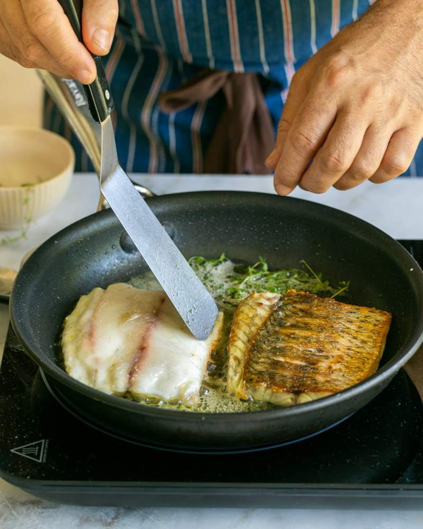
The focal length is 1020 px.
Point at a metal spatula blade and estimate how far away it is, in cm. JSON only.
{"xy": [154, 243], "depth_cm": 68.3}
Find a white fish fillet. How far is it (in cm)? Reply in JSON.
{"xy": [135, 345], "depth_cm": 67.9}
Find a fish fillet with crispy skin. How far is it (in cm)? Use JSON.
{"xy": [302, 346], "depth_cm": 67.1}
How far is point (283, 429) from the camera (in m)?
0.59
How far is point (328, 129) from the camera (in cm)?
69.7
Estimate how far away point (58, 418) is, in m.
0.65
